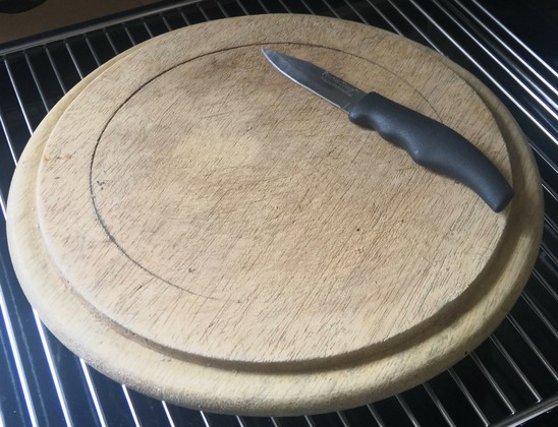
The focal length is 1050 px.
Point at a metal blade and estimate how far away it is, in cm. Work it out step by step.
Location: (316, 79)
Endpoints: (262, 51), (356, 101)
Span in the image = √((356 − 262)² + (101 − 51)²) = 106 px
Actual span ≈ 6.6 cm
Distance = focal length × actual span ÷ span in the image = 1050 × 6.6 ÷ 106 = 65.4 cm
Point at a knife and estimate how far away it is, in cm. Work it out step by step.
Location: (402, 130)
Endpoints: (262, 49), (512, 193)
Span in the image = √((512 − 262)² + (193 − 49)²) = 289 px
Actual span ≈ 16.7 cm
Distance = focal length × actual span ÷ span in the image = 1050 × 16.7 ÷ 289 = 60.7 cm
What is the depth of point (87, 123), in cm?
62.6
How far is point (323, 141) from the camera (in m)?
0.625
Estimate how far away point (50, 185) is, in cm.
59.4
